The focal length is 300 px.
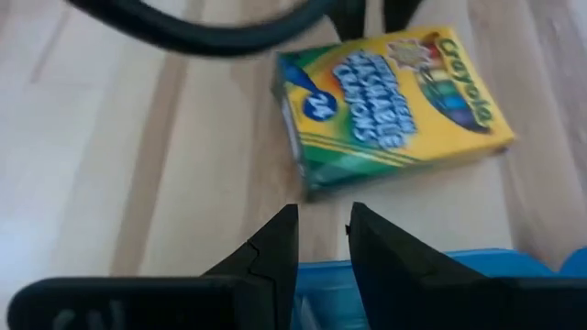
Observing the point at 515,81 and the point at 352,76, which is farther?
the point at 515,81

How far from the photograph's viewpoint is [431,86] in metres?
0.143

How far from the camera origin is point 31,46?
0.564 feet

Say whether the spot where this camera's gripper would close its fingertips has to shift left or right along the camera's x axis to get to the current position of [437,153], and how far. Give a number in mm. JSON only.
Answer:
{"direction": "right", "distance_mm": 53}

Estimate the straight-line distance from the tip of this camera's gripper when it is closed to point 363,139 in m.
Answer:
0.042

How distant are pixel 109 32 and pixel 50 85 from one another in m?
0.046

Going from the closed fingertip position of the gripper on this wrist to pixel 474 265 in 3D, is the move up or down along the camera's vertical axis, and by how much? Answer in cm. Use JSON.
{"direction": "down", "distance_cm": 2.6}

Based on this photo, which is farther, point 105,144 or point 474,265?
point 105,144

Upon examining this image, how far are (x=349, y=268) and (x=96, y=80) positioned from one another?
0.169 meters

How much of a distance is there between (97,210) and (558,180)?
234 mm

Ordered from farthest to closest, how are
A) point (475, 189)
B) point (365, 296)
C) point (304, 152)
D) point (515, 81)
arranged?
point (515, 81) → point (475, 189) → point (304, 152) → point (365, 296)

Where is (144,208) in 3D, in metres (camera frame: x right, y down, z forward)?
(-0.072, 0.020, 0.142)

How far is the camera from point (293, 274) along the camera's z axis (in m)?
0.080

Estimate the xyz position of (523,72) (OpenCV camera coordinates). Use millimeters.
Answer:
(140, -57, 179)

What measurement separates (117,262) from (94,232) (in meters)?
0.019

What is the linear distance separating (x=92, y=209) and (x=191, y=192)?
47 millimetres

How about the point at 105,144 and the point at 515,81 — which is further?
the point at 515,81

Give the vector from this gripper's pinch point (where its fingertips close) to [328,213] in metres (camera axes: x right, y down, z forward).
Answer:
(0.006, 0.004, 0.035)

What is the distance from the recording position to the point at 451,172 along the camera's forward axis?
0.504 ft

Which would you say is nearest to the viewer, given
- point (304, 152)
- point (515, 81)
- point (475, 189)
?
point (304, 152)

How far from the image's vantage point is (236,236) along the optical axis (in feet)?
0.454

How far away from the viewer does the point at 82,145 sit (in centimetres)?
15.2

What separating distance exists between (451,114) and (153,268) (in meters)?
0.154

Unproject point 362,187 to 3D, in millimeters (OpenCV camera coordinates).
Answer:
(34, 11, 149)

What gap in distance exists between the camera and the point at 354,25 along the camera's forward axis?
15.7 cm

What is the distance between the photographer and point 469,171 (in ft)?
0.507

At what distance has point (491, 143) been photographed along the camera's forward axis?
0.135 meters
